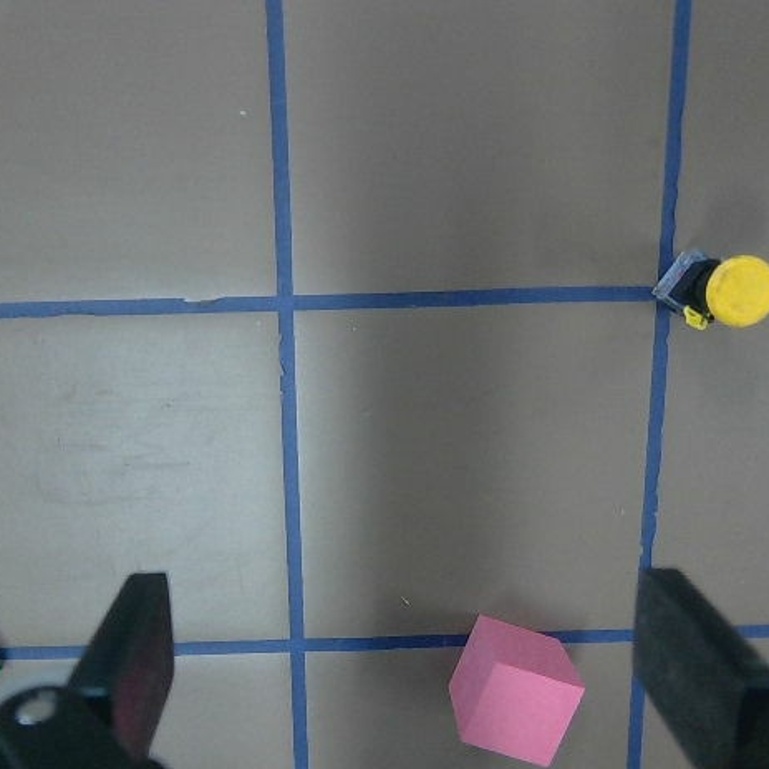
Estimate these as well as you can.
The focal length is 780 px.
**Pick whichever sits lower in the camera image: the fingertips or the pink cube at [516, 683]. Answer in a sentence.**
The pink cube at [516, 683] is lower in the camera image.

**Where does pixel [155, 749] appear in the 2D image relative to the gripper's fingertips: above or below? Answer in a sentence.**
Pixel [155, 749] appears below the gripper's fingertips in the 2D image.

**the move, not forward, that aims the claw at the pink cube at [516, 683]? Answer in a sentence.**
The move is 8.6 cm right and 20.1 cm down.

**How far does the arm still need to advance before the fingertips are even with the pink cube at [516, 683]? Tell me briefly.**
Approximately 28.4 cm.

